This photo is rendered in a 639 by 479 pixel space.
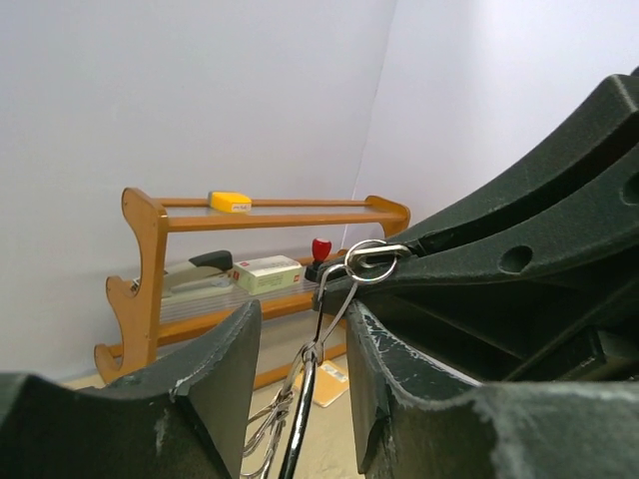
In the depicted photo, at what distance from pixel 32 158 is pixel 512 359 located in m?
0.57

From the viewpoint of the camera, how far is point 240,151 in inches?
26.60

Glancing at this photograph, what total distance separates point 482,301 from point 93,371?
0.64 m

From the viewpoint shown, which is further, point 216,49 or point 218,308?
point 216,49

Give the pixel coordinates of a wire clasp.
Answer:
(334, 299)

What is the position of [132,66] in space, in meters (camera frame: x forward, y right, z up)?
(0.519, -0.260, 0.239)

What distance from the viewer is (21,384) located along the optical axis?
0.03 m

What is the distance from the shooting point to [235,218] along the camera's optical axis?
482 mm

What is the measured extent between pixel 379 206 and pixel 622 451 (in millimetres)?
757

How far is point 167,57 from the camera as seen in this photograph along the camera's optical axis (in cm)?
54.5

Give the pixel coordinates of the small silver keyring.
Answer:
[372,262]

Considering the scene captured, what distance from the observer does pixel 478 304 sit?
0.13m

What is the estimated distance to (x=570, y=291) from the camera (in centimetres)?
11.4

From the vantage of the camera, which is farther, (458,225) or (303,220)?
(303,220)

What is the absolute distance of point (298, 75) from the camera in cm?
70.7

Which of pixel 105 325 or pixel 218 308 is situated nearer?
pixel 218 308

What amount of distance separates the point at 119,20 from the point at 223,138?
0.696 feet

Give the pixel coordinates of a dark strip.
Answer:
[299,419]

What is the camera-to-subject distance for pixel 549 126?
62.3cm

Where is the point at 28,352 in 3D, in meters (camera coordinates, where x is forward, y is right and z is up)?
(0.543, -0.419, -0.155)
